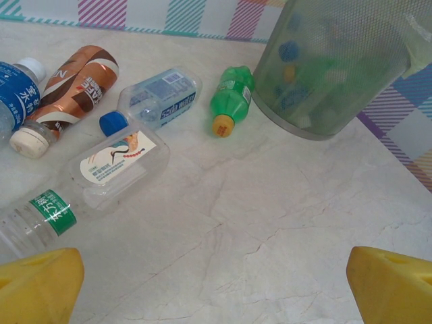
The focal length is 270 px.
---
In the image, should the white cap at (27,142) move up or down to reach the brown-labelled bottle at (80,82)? Up.
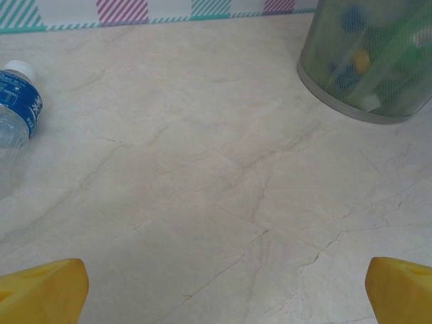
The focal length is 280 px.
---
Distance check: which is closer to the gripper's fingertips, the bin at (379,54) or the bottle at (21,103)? The bottle.
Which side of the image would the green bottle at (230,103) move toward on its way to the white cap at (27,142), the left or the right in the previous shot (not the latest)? Left.
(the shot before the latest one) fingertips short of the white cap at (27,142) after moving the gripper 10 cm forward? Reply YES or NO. YES.
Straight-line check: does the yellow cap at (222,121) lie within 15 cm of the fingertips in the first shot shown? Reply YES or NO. NO.
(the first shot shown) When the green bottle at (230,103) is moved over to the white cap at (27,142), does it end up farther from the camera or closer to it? Closer.
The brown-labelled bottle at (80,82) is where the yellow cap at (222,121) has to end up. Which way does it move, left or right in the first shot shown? Left.
